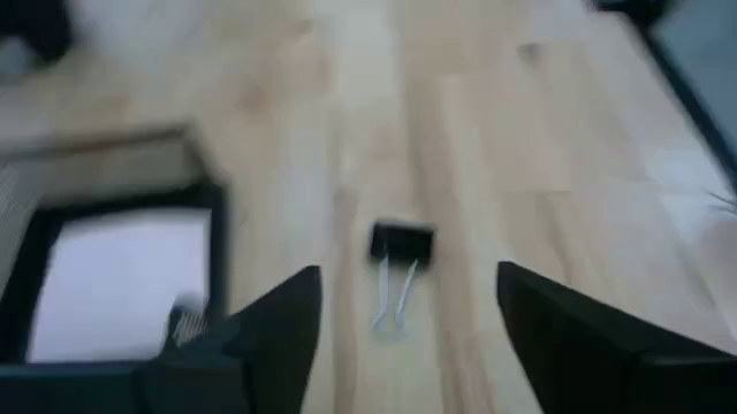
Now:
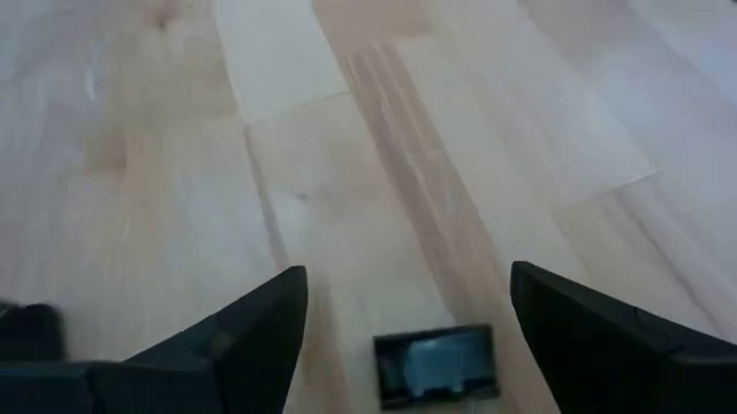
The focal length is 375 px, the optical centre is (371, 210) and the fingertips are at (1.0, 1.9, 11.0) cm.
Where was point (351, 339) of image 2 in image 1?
[362, 224]
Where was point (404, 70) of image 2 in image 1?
[440, 98]
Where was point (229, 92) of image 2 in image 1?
[330, 83]
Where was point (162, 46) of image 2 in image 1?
[297, 47]
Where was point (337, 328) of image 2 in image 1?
[357, 218]
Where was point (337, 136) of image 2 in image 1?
[386, 124]
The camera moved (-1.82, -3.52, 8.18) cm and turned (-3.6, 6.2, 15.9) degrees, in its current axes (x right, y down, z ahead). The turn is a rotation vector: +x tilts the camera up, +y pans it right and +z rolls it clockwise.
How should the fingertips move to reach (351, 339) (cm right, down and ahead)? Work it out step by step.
Same point in image 1: (362, 224)
Lens distortion: small
Corrected for the turn = (362, 224) rotated by (3.6, -6.2, -15.9) degrees = (323, 208)
Shift in y = 208 - 339 = -131 px
Pixels from centre = 208 - 210 = -2 px
Depth = (focal length × move down - pixels from centre × move ahead) / shift = (375 × (-3.52) - (-2) × 8.18) / (-131) = (-1320 - (-16.36)) / (-131) = -1303.64 / (-131) = 10.0 cm
Right of the camera = (x - centre x) × depth / focal length = (351 - 371) × 10.0 / 375 = -0.5 cm
Down from the camera = (y - centre y) × depth / focal length = (339 - 210) × 10.0 / 375 = 3.4 cm
Offset = (right, down, depth) - fingertips = (-0.5, 3.4, 10.0) - (1.0, 1.9, 11.0) = (-1.5, 1.5, -1.0) cm
Between the fingers? maybe
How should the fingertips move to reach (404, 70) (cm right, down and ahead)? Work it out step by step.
Same point in image 1: (440, 98)
Lens distortion: small
Corrected for the turn = (440, 98) rotated by (3.6, -6.2, -15.9) degrees = (363, 64)
Shift in x = 363 - 404 = -41 px
Pixels from centre = 363 - 371 = -8 px
Depth = (focal length × move right - pixels from centre × move ahead) / shift = (375 × (-1.82) - (-8) × 8.18) / (-41) = (-682.5 - (-65.44)) / (-41) = -617.06 / (-41) = 15.1 cm
Right of the camera = (x - centre x) × depth / focal length = (404 - 371) × 15.1 / 375 = 1.3 cm
Down from the camera = (y - centre y) × depth / focal length = (70 - 210) × 15.1 / 375 = -5.6 cm
Offset = (right, down, depth) - fingertips = (1.3, -5.6, 15.1) - (1.0, 1.9, 11.0) = (0.3, -7.5, 4.1) cm
Between the fingers? no
